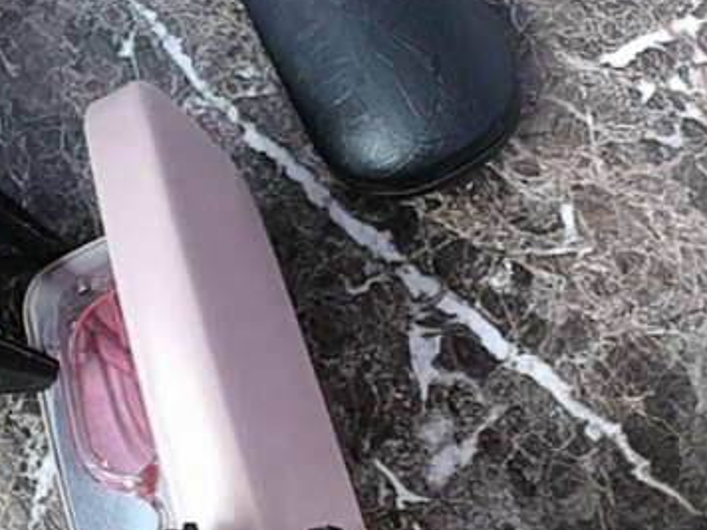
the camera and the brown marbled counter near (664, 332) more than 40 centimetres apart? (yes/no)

no

